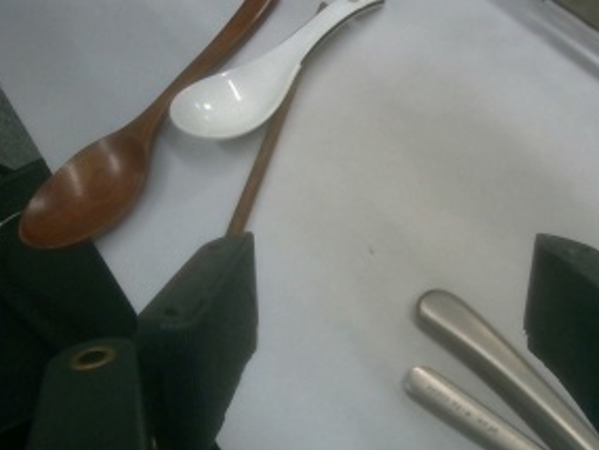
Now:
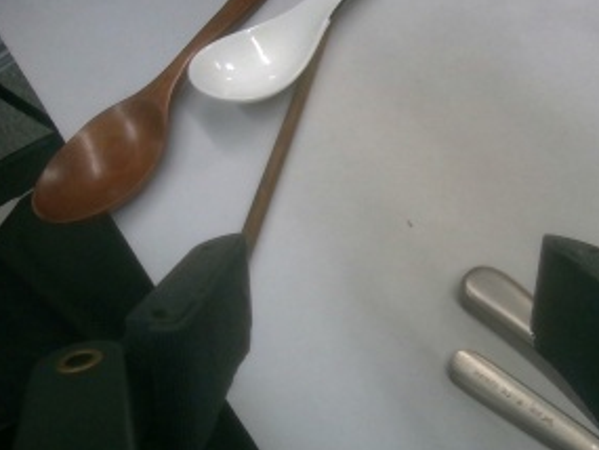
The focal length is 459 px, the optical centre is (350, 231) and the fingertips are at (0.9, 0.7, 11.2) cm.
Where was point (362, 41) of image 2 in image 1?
[331, 83]
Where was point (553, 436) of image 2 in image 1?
[498, 444]
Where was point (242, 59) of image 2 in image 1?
[219, 100]
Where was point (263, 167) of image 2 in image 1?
[238, 198]
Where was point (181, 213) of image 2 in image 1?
[160, 240]
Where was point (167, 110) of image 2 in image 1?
[148, 145]
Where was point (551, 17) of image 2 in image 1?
[501, 65]
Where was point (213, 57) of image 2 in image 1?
[192, 98]
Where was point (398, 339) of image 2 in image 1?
[359, 357]
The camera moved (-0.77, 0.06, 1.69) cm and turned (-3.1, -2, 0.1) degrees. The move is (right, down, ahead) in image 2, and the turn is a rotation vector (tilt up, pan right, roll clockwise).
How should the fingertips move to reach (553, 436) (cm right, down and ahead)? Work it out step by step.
Match in image 1: (498, 444)
Lens distortion: small
Without the rotation = (498, 444) rotated by (3.1, 2, -0.1) degrees = (513, 417)
Disparity in x = 513 − 553 = -40 px
Pixels from centre = 513 − 350 = 163 px
Depth = (focal length × move right − pixels from centre × move ahead) ÷ disparity = (459 × (-0.77) − 163 × 1.69) ÷ (-40) = (-353.43 − 275.47) ÷ (-40) = -628.9 ÷ (-40) = 15.7 cm
Right of the camera = (x − centre x) × depth ÷ focal length = (553 − 350) × 15.7 ÷ 459 = 6.9 cm
Down from the camera = (y − centre y) × depth ÷ focal length = (436 − 231) × 15.7 ÷ 459 = 7.0 cm
Offset = (right, down, depth) − fingertips = (6.9, 7.0, 15.7) − (0.9, 0.7, 11.2) = (6.0, 6.3, 4.5) cm
Between the fingers? no
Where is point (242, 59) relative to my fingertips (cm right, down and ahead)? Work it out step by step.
Match in image 1: (219, 100)
Lens distortion: small
Without the rotation = (219, 100) rotated by (3.1, 2, -0.1) degrees = (234, 74)
Disparity in y = 74 − 59 = 15 px
Pixels from centre = 74 − 231 = -157 px
Depth = (focal length × move down − pixels from centre × move ahead) ÷ disparity = (459 × 0.06 − (-157) × 1.69) ÷ 15 = (27.54 − (-265.33)) ÷ 15 = 292.87 ÷ 15 = 19.5 cm
Right of the camera = (x − centre x) × depth ÷ focal length = (242 − 350) × 19.5 ÷ 459 = -4.6 cm
Down from the camera = (y − centre y) × depth ÷ focal length = (59 − 231) × 19.5 ÷ 459 = -7.3 cm
Offset = (right, down, depth) − fingertips = (-4.6, -7.3, 19.5) − (0.9, 0.7, 11.2) = (-5.5, -8.0, 8.3) cm
Between the fingers? no
